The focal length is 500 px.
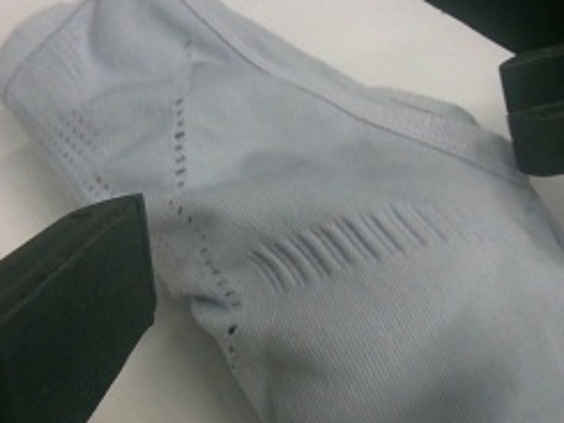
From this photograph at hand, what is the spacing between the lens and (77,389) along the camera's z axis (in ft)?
0.220

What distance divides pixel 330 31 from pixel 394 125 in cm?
17.5

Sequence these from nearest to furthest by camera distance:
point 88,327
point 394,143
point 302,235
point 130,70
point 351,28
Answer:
point 88,327
point 302,235
point 394,143
point 130,70
point 351,28

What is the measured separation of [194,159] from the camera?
0.169m

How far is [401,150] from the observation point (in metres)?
0.166

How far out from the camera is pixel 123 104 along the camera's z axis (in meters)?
0.185

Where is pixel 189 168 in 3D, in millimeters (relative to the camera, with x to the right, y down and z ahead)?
(-29, -14, 168)

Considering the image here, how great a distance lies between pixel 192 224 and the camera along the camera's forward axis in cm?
15.9

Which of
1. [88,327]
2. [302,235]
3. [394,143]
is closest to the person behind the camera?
[88,327]

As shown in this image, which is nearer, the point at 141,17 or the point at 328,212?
the point at 328,212

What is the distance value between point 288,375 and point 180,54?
0.128 metres

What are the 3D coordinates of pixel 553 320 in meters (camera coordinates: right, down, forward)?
(0.075, 0.031, 0.131)

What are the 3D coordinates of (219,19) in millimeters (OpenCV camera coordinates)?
(-24, -76, 201)

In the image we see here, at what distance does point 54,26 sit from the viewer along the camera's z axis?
8.14 inches

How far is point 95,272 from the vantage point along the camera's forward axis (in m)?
0.071

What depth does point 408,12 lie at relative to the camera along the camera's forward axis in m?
0.357

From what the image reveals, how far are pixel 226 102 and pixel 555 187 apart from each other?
193 mm

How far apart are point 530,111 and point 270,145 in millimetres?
89

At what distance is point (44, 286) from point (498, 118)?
11.35 inches

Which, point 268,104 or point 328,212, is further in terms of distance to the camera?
point 268,104

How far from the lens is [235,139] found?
6.80 inches

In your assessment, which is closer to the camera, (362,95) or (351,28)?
(362,95)

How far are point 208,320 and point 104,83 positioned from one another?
104 mm
